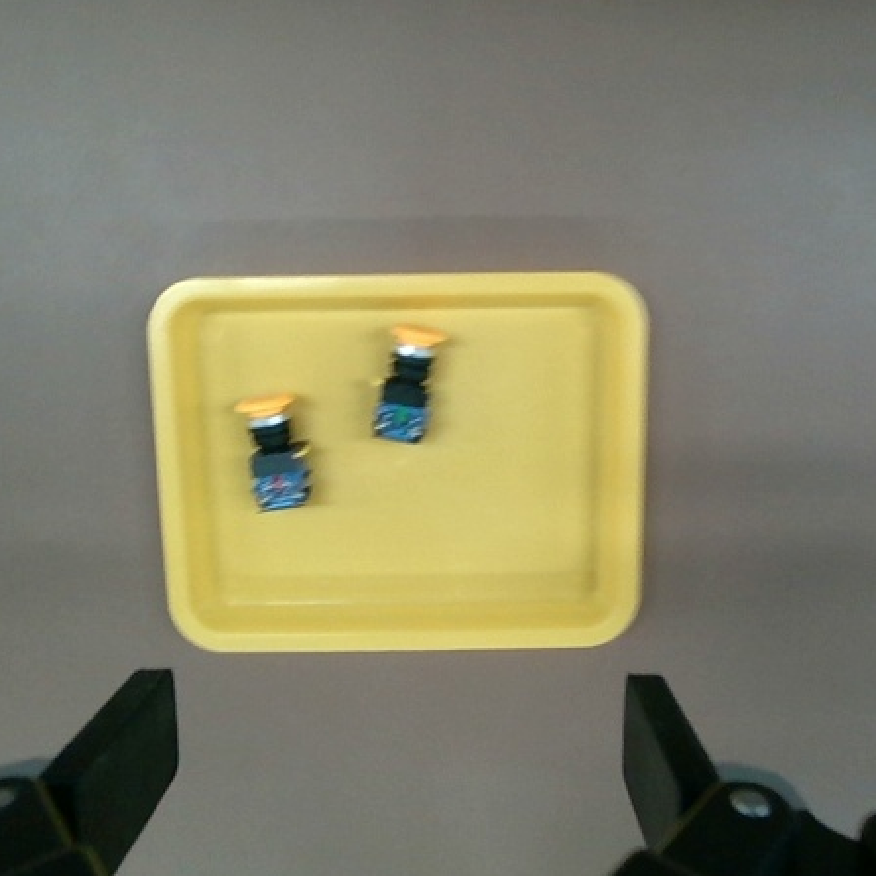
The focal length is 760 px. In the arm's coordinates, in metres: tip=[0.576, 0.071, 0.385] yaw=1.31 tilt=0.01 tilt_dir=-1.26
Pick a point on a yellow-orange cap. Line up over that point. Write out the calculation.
Yellow-orange cap: at (412, 335)
Where the gripper would land: (445, 433)
Offset right in the picture ≈ -0.021 m
Offset up in the picture ≈ 0.070 m
Picture right, in the arm's axes = (cos(yaw), sin(yaw)) = (cos(1.31), sin(1.31)) = (0.258, 0.966)
Picture up, in the arm's axes = (-sin(yaw), cos(yaw)) = (-0.966, 0.258)
Move = offset right · picture right + offset up · picture up = -0.021 · (0.258, 0.966) + 0.070 · (-0.966, 0.258) = (-0.073, -0.002) m
Goal = tip + move = (0.576, 0.071) + (-0.073, -0.002) = (0.503, 0.069) m
Distance to move = √((-0.073)² + (-0.002)²) = 0.073 m
Lined up before moving (within 0.02 m)? 0.073 ≥ 0.02, so no
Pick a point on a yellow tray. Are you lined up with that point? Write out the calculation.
Yellow tray: at (491, 532)
Where the gripper would land: (445, 433)
Offset right in the picture ≈ 0.032 m
Offset up in the picture ≈ -0.074 m
Picture right, in the arm's axes = (cos(yaw), sin(yaw)) = (cos(1.31), sin(1.31)) = (0.258, 0.966)
Picture up, in the arm's axes = (-sin(yaw), cos(yaw)) = (-0.966, 0.258)
Move = offset right · picture right + offset up · picture up = 0.032 · (0.258, 0.966) + (-0.074) · (-0.966, 0.258) = (0.080, 0.012) m
Goal = tip + move = (0.576, 0.071) + (0.080, 0.012) = (0.656, 0.083) m
Distance to move = √(0.080² + 0.012²) = 0.081 m
Lined up (within 0.02 m)? 0.081 ≥ 0.02, so no
